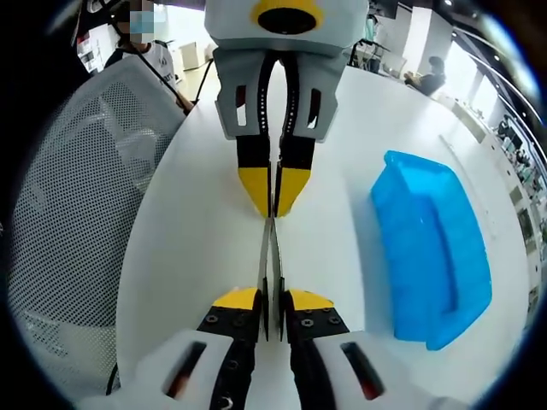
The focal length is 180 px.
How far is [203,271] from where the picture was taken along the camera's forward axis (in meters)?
0.128

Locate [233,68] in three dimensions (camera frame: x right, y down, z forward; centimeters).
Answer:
(-2.5, -8.4, 8.2)

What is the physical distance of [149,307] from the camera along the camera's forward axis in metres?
0.106

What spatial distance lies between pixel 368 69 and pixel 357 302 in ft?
9.029

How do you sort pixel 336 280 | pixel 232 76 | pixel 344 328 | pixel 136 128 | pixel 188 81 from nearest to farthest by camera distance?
pixel 344 328 < pixel 232 76 < pixel 336 280 < pixel 136 128 < pixel 188 81

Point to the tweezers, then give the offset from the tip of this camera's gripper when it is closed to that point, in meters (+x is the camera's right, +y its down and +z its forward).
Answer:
[269,251], offset (-0.008, -0.028, 0.014)

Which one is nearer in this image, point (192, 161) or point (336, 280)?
point (336, 280)

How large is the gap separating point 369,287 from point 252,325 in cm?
10.4

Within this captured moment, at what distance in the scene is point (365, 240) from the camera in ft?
0.479

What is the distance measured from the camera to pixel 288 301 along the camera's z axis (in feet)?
0.309

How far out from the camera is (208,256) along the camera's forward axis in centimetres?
13.5

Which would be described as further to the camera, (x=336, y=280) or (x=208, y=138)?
(x=208, y=138)

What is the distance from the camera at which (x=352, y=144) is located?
0.709 feet

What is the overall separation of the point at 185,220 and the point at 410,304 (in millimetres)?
202

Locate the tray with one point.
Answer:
(432, 248)

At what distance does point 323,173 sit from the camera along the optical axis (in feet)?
0.606

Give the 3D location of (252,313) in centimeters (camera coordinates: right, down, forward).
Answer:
(-1.1, 5.1, 7.6)

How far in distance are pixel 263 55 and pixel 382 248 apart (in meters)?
0.176

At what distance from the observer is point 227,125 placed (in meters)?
0.104
